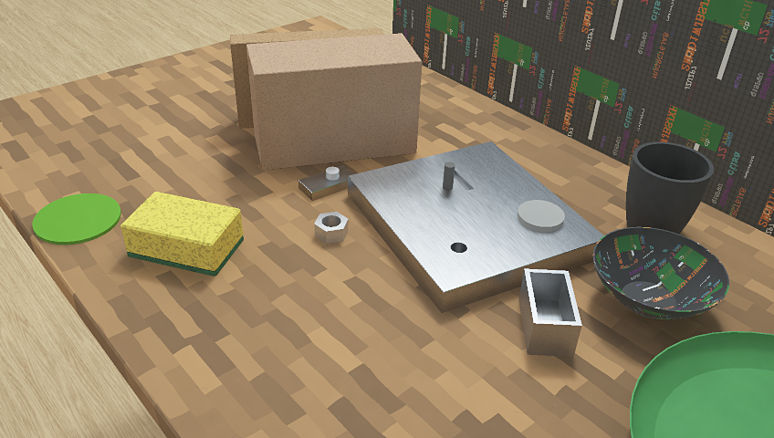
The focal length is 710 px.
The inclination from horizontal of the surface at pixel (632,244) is 54°.
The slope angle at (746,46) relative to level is 90°.
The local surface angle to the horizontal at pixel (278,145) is 90°.
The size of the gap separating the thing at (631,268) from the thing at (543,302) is 1.0 inches.
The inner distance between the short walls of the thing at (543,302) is 2.5 inches.
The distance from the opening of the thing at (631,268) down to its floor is 1.6 inches.
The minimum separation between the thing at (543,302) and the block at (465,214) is 0.6 inches.
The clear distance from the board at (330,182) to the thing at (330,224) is 1.9 inches.
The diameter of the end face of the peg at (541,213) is 1.9 inches.
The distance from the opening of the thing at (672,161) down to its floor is 3.1 inches.
